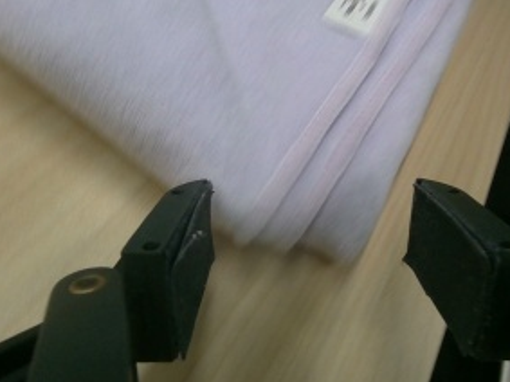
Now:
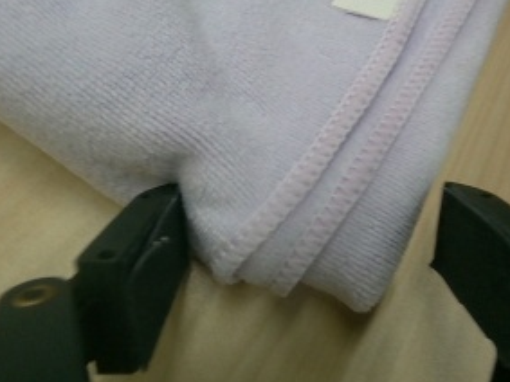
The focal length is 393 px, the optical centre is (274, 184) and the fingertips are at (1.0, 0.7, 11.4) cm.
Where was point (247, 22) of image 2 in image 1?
[254, 31]
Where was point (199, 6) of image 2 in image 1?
[217, 15]
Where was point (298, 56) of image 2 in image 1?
[292, 61]
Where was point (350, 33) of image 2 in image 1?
[334, 45]
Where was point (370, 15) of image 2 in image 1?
[351, 31]
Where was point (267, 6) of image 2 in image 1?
[270, 18]
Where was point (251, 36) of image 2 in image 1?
[256, 43]
